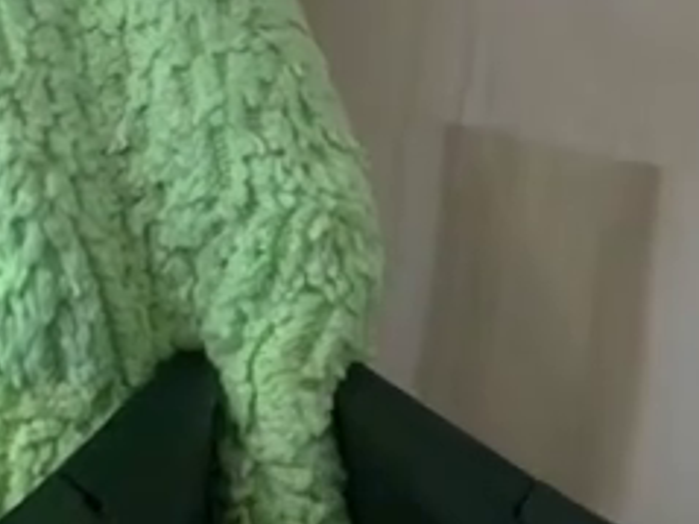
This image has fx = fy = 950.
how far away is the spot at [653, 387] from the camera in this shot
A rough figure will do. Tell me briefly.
The z-distance from the camera to the spot at [653, 387] is 15 cm.
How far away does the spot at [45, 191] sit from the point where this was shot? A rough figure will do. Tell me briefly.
The spot at [45, 191] appears at a camera distance of 11 cm.
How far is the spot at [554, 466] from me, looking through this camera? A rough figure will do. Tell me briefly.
Seen from the camera, the spot at [554, 466] lies at a depth of 14 cm.
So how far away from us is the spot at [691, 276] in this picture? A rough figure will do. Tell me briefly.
Seen from the camera, the spot at [691, 276] lies at a depth of 15 cm.
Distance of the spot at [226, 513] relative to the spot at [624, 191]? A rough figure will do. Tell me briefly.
The spot at [624, 191] and the spot at [226, 513] are 9 cm apart.
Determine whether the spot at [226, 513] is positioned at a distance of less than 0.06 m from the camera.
no
